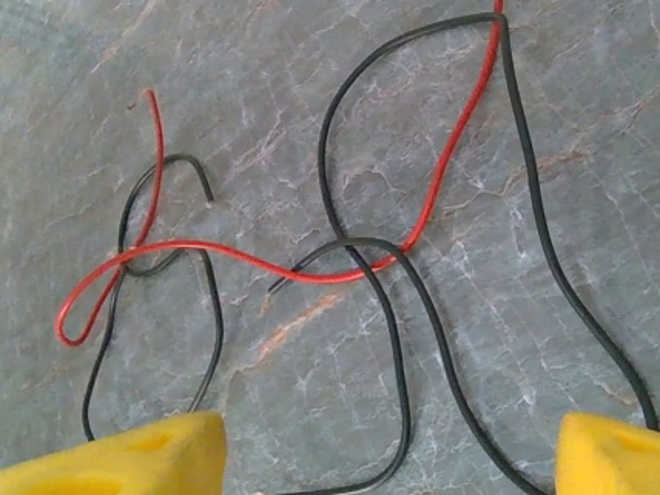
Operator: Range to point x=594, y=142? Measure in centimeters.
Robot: From the lens, point x=594, y=142 is about 18.6 cm away.
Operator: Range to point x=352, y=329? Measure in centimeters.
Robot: From the lens, point x=352, y=329 is about 24.4 cm away.
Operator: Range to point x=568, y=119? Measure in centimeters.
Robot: From the lens, point x=568, y=119 is about 19.3 cm away.
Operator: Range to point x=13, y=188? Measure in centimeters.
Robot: From the lens, point x=13, y=188 is about 49.3 cm away.
